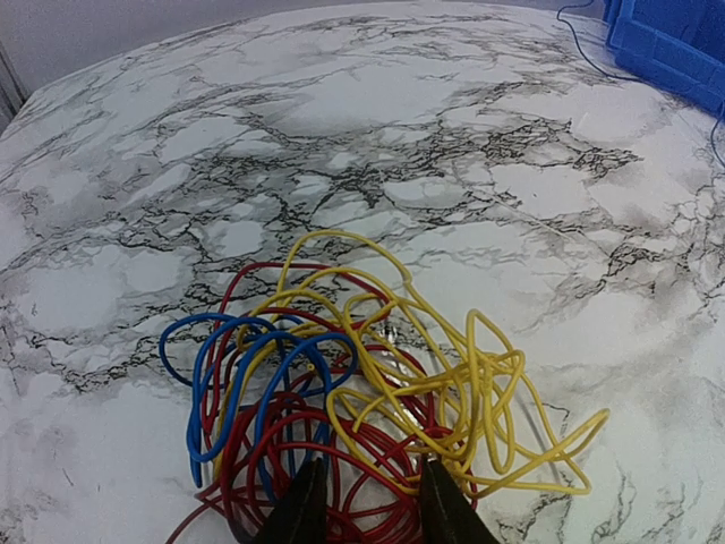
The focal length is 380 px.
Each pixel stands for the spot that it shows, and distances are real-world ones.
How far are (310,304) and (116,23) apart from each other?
0.457 m

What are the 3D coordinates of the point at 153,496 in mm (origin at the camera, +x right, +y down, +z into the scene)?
(-76, 76, 105)

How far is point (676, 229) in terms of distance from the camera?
6.76 inches

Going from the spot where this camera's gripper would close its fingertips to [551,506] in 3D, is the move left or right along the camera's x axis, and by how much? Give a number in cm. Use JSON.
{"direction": "right", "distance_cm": 6.0}

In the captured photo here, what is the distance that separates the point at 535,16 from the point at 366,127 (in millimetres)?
348

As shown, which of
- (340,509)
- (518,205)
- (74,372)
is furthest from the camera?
(518,205)

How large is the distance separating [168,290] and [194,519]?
0.095 m

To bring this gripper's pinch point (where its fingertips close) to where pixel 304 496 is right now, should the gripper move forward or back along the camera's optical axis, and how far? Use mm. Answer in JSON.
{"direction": "back", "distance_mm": 20}

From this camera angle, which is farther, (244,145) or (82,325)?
(244,145)

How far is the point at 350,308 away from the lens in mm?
147

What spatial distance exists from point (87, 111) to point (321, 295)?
30.1cm

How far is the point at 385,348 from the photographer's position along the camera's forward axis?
0.442 feet

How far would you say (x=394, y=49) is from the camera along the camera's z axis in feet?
0.918

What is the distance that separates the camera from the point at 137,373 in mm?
130

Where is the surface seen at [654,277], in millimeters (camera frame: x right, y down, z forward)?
(141, -1, 154)

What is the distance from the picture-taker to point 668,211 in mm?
180

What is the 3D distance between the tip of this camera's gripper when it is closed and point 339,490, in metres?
0.023

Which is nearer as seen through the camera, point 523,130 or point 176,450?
point 176,450

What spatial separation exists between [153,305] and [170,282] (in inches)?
0.50

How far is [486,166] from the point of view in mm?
194

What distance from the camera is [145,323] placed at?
14.3 cm

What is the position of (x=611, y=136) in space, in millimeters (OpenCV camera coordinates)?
(169, -100, 218)

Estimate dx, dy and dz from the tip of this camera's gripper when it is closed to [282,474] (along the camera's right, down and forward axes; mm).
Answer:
(-27, 6, 11)

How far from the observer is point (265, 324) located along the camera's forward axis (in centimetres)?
12.2

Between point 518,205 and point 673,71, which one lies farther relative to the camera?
point 673,71

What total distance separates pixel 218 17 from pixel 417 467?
48.8cm

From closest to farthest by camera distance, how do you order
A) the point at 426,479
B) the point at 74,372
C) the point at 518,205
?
the point at 426,479, the point at 74,372, the point at 518,205
